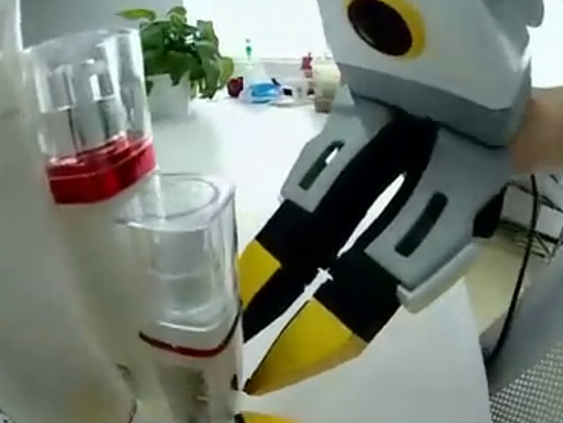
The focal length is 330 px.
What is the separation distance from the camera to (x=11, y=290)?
0.05 m

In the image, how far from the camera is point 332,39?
11.2 centimetres

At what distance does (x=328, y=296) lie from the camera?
0.10 meters

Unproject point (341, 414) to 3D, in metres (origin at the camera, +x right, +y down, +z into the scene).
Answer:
(0.036, 0.102, 0.142)

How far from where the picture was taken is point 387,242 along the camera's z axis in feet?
0.34

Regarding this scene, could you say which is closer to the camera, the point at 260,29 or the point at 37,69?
the point at 37,69

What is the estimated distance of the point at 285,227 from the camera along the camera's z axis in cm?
12.8

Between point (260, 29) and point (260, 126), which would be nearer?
point (260, 126)

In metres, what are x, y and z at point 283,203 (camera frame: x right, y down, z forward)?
(0.001, -0.004, 0.134)

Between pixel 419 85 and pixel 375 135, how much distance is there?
33 mm

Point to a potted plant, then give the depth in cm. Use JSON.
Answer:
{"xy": [176, 54], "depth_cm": 69.5}

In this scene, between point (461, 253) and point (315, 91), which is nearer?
point (461, 253)

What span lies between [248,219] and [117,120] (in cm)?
23.4

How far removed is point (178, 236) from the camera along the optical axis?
0.235 ft

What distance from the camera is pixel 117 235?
81 millimetres

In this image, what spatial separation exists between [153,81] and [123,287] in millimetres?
795

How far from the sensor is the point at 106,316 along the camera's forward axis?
0.09 meters
